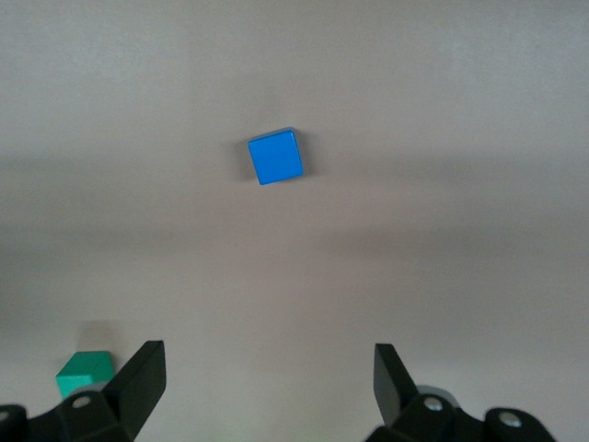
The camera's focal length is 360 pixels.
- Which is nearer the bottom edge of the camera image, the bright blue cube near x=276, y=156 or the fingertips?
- the fingertips
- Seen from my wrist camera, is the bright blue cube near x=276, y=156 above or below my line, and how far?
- 105 mm up
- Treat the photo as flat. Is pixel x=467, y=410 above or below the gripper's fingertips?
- below
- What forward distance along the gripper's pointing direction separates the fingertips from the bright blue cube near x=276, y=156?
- about 232 mm
